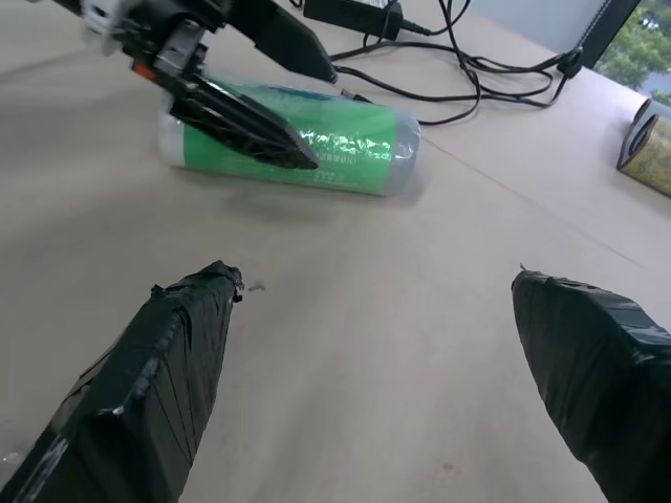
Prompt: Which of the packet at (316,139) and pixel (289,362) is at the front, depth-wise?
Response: pixel (289,362)

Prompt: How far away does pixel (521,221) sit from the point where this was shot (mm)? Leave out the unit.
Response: 285

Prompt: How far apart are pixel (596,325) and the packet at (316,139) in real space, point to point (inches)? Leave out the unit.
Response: 7.3

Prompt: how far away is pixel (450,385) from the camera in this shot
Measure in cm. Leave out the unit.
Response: 17.7

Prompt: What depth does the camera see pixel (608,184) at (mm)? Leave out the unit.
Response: 362

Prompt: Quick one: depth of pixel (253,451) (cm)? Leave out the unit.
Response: 14.3

